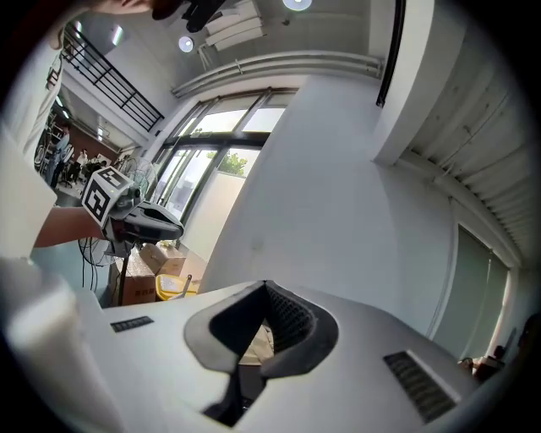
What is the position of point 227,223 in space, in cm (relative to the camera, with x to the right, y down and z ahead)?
(-37.7, 6.2, 114.3)

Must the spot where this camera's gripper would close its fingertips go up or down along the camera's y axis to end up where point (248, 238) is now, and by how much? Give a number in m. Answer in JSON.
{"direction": "down", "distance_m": 0.127}

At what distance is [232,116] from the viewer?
206.7 centimetres

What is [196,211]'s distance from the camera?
1.67 m

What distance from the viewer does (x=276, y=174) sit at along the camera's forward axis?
115.8 cm

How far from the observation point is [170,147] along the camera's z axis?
2.50 metres

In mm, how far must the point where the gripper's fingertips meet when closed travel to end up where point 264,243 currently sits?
928

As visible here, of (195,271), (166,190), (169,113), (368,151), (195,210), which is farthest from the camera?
(169,113)

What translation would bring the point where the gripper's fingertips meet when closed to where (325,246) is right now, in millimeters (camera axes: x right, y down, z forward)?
(432, 168, 785)

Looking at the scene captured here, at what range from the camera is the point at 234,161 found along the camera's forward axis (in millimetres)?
1757

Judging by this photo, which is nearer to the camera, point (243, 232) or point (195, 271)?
point (243, 232)

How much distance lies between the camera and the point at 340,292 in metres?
0.78

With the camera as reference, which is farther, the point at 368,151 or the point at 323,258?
the point at 368,151

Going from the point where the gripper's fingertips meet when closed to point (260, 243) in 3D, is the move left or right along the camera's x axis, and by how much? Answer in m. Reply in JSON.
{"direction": "left", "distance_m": 0.058}

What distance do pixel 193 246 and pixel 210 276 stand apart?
673mm

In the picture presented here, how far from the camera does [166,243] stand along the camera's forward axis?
129.7 cm

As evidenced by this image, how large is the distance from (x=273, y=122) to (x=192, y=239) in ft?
6.95

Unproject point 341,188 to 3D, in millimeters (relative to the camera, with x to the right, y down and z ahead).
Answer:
(606, -241, 972)

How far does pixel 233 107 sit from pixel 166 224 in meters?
3.12

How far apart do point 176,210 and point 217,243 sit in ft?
4.08

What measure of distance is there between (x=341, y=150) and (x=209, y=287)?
71.14 inches

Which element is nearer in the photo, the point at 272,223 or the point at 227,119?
the point at 272,223

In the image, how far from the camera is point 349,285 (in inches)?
30.38

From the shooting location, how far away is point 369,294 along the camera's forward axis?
0.71 metres

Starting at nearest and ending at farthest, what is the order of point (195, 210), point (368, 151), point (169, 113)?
point (368, 151) < point (195, 210) < point (169, 113)

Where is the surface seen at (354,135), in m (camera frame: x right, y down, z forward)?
(0.907, -0.859, 1.065)

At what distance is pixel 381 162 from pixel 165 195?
3096 mm
